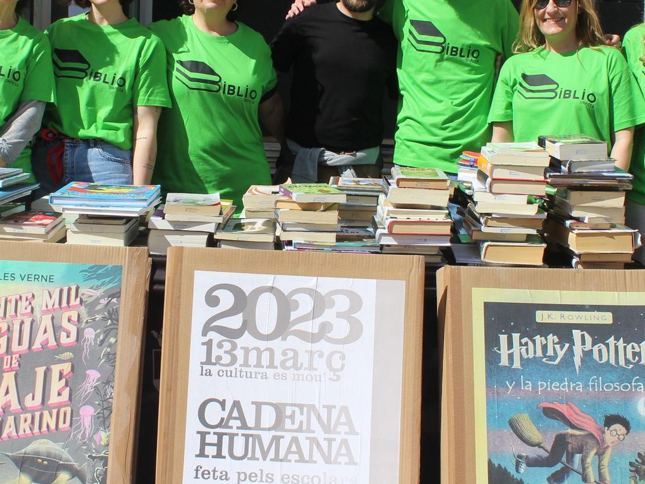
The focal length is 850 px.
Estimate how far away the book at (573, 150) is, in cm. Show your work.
Opposite edges: (540, 145), (606, 144)
True size ~ 20.4 cm
Apparent size = sqrt((606 - 540)**2 + (145 - 144)**2) = 66 px
Depth = focal length * true size / apparent size = 850 * 20.4 / 66 = 262.7 cm
